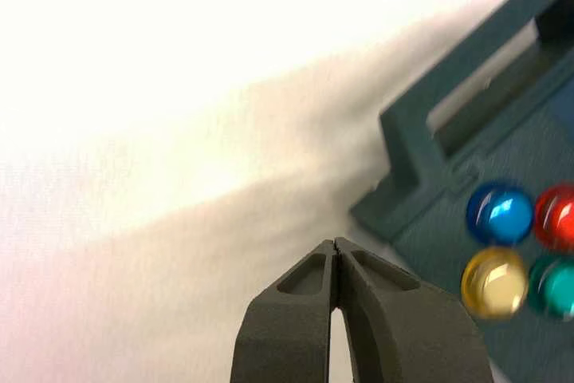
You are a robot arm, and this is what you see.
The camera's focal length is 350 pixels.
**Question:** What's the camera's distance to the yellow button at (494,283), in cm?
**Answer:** Roughly 16.4 cm.

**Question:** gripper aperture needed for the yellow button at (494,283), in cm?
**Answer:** Around 3.1 cm, I'd say.

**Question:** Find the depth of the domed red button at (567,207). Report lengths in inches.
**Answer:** I'd estimate 6.3 in.

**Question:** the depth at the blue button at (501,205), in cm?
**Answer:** The blue button at (501,205) sits about 16.3 cm away.

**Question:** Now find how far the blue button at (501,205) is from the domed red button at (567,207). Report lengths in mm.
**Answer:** Close to 30 mm.

